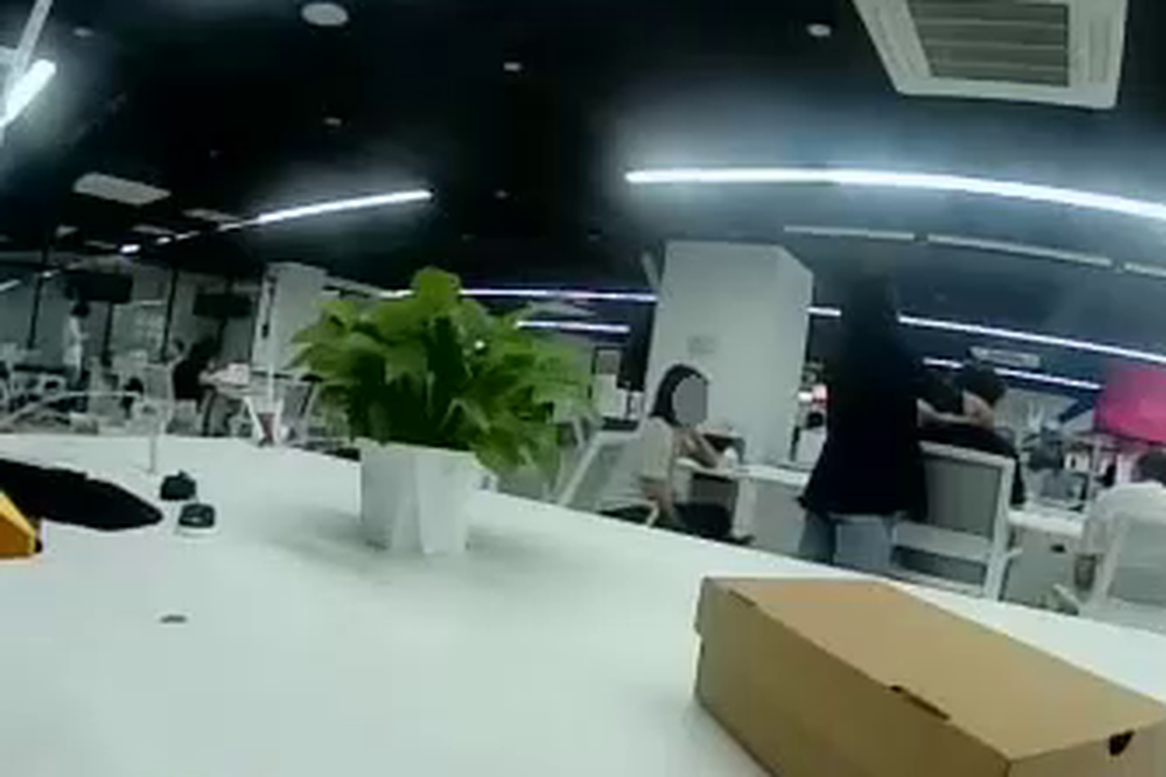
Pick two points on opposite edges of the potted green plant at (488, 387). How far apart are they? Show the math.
Real size ≈ 27.4 cm
Opposite edges: (358, 440), (572, 354)
Apparent size = √((572 − 358)² + (440 − 354)²) = 231 px
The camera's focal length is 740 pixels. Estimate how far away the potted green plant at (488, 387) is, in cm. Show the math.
Depth = focal length × real size ÷ apparent size = 740 × 27.4 ÷ 231 = 87.8 cm
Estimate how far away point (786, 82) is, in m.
2.934
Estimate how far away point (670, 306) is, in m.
5.065
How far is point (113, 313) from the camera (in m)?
4.945
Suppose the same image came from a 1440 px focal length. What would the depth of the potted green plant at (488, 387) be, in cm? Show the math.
Depth = focal length × real size ÷ apparent size = 1440 × 27.4 ÷ 231 = 170.8 cm
